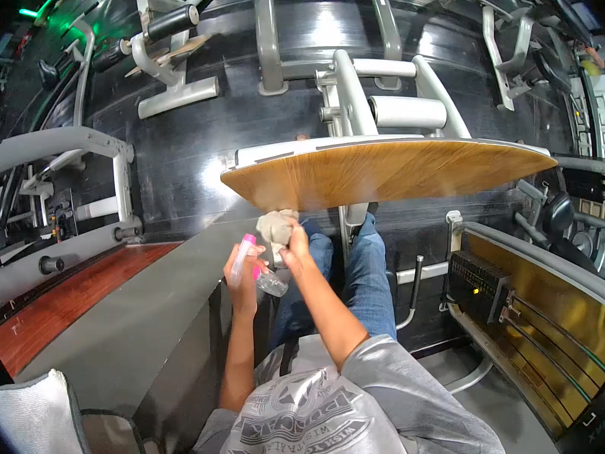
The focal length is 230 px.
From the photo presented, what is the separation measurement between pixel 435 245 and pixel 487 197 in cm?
49.0

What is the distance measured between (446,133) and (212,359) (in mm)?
621

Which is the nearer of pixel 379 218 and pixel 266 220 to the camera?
pixel 266 220

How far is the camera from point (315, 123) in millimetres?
1118

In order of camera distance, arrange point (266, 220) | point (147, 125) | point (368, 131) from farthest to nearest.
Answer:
point (147, 125), point (266, 220), point (368, 131)

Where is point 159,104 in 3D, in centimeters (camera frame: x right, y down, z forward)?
(-76.1, -65.9, 95.1)

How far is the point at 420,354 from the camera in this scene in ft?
4.190

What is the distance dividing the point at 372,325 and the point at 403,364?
0.224 metres

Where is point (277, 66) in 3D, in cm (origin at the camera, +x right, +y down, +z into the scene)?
(-11.9, -75.7, 91.4)

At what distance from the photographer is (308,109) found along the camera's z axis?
1092 millimetres

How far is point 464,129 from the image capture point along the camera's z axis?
0.318 meters

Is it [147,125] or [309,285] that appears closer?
[309,285]

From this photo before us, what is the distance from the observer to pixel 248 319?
0.359m

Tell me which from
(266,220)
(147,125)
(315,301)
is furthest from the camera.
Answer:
(147,125)

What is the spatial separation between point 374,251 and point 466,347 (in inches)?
41.04

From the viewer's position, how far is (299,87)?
1.032 m

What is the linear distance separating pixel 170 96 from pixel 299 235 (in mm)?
1078

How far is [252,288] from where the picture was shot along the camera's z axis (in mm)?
362

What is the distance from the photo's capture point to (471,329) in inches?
39.43

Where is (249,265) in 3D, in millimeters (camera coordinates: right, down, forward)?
(-83, 60, 355)

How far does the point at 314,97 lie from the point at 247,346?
3.683 ft

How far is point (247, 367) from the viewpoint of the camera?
35.1 cm
